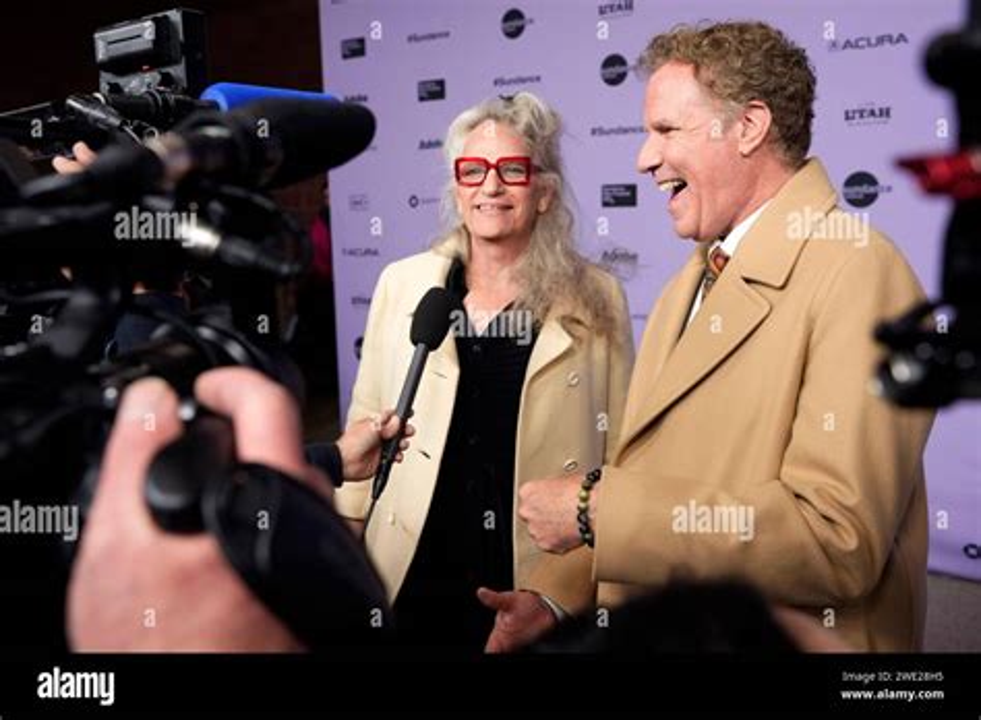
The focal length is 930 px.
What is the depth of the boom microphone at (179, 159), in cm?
45.1
